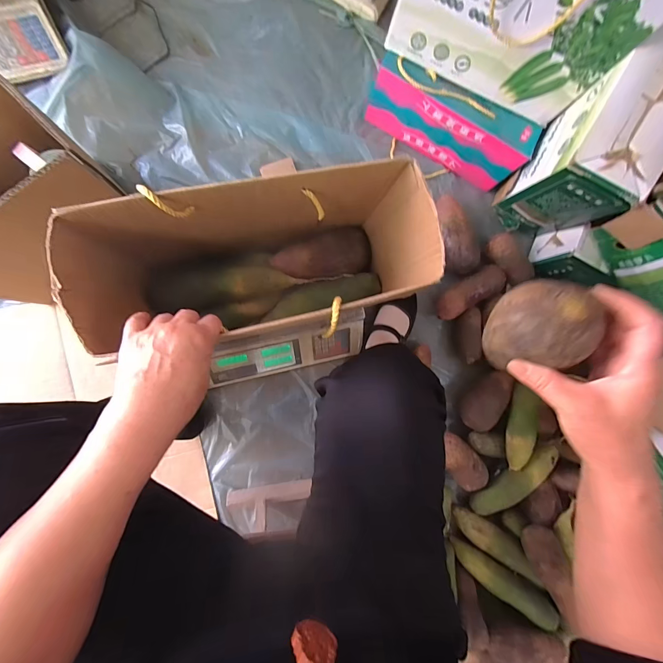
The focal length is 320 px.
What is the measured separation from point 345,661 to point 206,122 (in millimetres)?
874

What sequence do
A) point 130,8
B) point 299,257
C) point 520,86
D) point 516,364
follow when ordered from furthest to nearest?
point 130,8
point 520,86
point 299,257
point 516,364

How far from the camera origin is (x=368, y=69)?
0.73m

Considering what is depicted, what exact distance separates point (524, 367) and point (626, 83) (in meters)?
0.53

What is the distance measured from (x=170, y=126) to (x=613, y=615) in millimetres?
946

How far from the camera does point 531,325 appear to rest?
24.8 centimetres

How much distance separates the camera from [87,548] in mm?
216

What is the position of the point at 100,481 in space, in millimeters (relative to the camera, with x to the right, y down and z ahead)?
(-157, 102, 219)

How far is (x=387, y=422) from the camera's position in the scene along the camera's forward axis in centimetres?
27.5

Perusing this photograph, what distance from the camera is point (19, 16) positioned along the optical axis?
1.883 ft

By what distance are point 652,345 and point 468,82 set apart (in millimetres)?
605

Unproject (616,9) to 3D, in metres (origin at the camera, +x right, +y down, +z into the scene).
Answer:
(0.390, -0.440, 0.442)

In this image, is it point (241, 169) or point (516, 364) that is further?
point (241, 169)

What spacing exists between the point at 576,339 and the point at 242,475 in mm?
633

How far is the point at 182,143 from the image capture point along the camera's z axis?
0.66 metres

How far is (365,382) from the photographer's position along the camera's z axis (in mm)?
285

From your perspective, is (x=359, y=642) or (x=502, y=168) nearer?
(x=359, y=642)

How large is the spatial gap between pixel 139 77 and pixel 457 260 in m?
0.74

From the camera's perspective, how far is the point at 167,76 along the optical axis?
0.67m

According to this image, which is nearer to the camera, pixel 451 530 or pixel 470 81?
pixel 470 81

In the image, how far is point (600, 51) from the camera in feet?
1.62

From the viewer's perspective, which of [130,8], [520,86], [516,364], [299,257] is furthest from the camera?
[130,8]

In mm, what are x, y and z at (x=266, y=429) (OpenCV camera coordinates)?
(-135, 206, 676)
